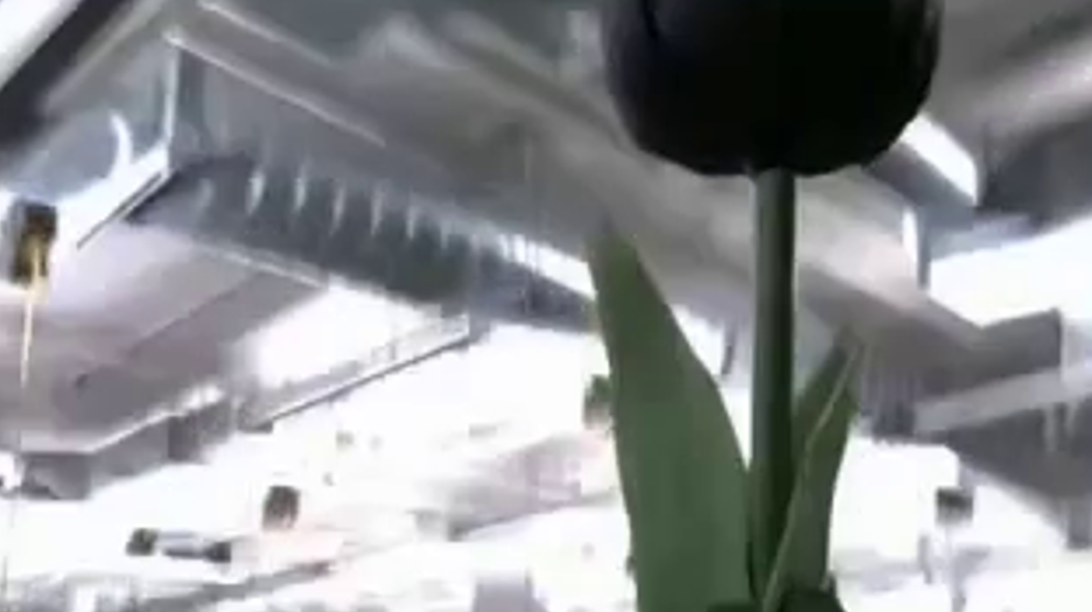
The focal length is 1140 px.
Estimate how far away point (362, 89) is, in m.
2.640
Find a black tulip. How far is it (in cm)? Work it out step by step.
Location: (768, 1)
Edges: (607, 10), (939, 10)
Apparent size = 939 - 607 = 332 px
Real size ≈ 3.1 cm
Depth = focal length × real size / apparent size = 1140 × 3.1 / 332 = 10.6 cm
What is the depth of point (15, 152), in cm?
188.4
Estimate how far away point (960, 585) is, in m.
4.355
